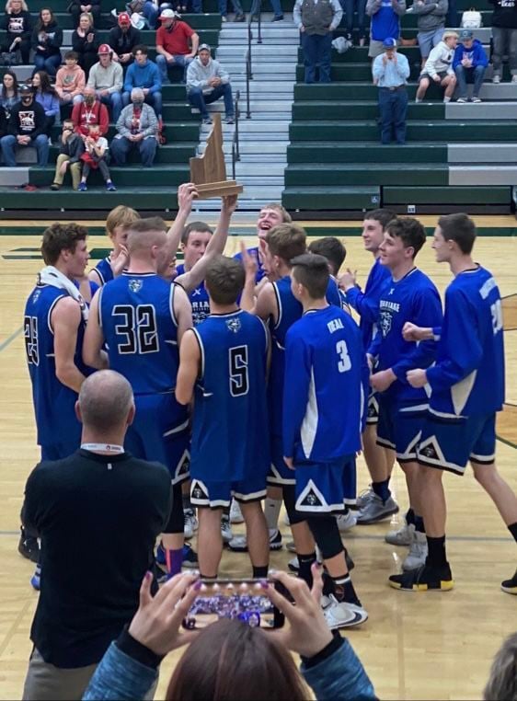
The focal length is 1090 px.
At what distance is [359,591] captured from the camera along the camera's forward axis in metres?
5.51

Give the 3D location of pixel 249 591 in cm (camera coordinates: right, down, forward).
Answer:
(-2, 52, 234)

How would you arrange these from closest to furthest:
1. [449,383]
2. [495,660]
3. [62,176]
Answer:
[495,660] → [449,383] → [62,176]

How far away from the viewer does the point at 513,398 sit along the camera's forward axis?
28.2ft

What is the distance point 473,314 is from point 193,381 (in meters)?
1.37

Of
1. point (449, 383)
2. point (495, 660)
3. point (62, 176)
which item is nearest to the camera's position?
point (495, 660)

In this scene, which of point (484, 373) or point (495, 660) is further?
point (484, 373)

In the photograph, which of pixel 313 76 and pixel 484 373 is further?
pixel 313 76

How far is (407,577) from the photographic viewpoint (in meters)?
5.54

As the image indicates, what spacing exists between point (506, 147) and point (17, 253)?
9.01 metres

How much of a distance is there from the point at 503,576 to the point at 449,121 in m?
15.3

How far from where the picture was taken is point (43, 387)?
5449mm

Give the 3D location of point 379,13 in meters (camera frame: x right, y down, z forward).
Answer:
(2.21, -6.15, 19.86)

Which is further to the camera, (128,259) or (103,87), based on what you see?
(103,87)

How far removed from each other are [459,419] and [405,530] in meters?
1.04

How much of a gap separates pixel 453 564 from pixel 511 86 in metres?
15.9

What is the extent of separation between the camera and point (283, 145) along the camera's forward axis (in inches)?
786

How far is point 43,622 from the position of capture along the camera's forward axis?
341 cm

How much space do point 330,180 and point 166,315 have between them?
14204 mm

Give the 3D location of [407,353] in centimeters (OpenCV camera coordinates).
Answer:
(76, 2, 557)

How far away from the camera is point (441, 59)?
64.4ft

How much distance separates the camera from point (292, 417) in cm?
495

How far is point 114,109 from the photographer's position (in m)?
19.3
